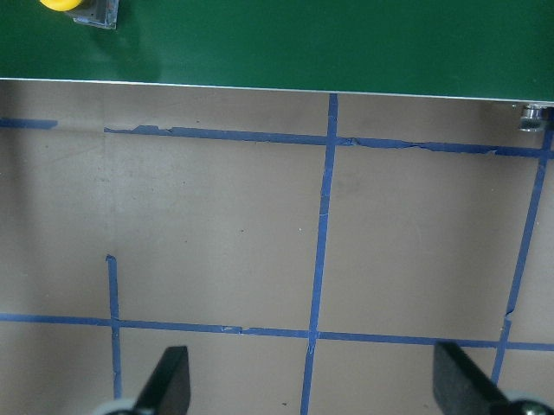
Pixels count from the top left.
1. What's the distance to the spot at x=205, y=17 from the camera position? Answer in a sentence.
The depth is 13.7 inches.
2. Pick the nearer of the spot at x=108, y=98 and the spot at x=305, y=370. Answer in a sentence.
I'd say the spot at x=108, y=98.
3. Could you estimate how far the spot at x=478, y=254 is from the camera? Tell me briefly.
18.6 inches, roughly.
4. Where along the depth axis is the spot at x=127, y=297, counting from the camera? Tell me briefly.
19.3 inches, roughly.
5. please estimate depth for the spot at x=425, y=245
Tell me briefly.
Close to 18.5 inches.
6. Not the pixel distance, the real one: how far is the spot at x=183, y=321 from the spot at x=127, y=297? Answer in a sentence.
I get 2.9 inches.
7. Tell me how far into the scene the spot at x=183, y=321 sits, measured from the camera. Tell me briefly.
About 19.5 inches.
